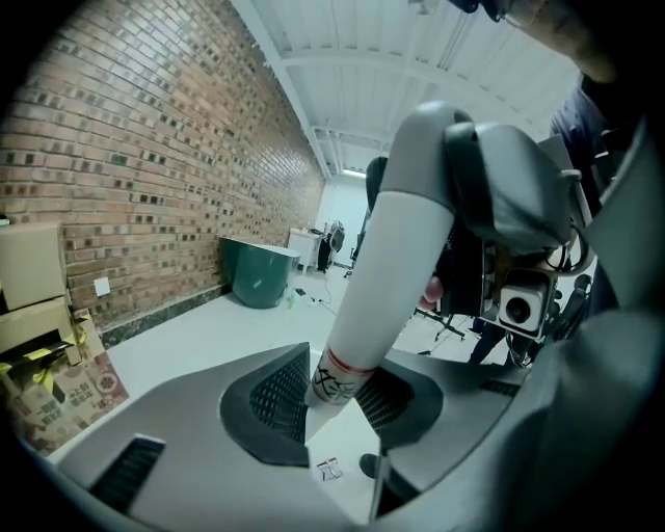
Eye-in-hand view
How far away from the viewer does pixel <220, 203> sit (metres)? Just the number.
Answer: 1.16
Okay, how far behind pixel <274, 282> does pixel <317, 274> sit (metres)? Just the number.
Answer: 1.86
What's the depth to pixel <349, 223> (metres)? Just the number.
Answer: 4.52
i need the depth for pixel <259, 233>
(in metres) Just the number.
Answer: 1.91
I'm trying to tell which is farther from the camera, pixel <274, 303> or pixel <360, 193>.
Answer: pixel <360, 193>
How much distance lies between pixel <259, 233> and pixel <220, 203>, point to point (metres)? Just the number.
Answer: 0.76
